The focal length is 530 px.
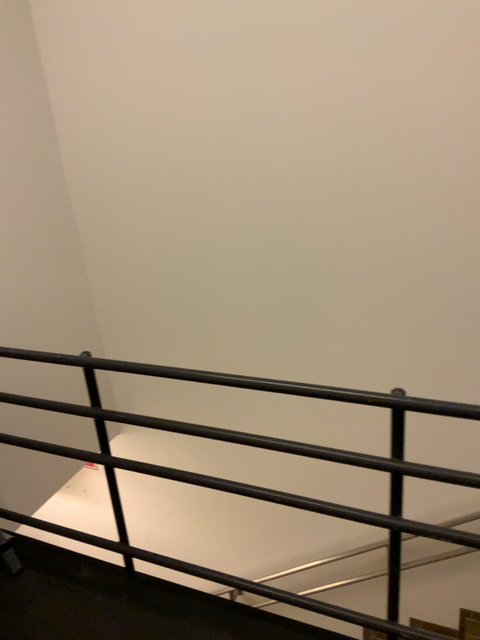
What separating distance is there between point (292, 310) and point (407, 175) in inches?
33.3

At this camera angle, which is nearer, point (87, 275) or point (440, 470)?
point (440, 470)

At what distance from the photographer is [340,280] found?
8.20 ft

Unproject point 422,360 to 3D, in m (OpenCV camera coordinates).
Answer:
(0.86, 0.22, 2.48)

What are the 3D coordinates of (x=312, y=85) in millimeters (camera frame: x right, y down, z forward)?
(310, -959, 2223)

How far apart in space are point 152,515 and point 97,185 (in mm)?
2331

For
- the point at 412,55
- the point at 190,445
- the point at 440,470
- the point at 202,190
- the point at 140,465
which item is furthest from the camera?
the point at 190,445

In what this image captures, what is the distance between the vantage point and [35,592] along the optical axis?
1.88 m

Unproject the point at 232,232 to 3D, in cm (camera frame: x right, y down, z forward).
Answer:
(-3, -40, 264)

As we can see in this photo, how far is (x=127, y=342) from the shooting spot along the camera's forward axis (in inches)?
126

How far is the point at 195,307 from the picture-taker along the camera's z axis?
9.53 feet

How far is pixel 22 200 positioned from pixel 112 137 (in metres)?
0.55

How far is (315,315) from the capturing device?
2.62 m

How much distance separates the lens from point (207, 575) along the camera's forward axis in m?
1.94

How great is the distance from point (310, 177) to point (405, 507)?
1.76 metres

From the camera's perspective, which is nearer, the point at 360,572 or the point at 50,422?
the point at 50,422

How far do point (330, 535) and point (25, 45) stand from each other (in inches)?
122

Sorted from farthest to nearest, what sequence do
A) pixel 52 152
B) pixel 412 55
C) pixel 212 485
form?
1. pixel 52 152
2. pixel 412 55
3. pixel 212 485

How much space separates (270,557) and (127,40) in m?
3.05

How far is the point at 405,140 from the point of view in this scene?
215cm

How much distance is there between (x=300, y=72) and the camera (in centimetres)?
222

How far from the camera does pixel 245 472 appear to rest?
3.15 m
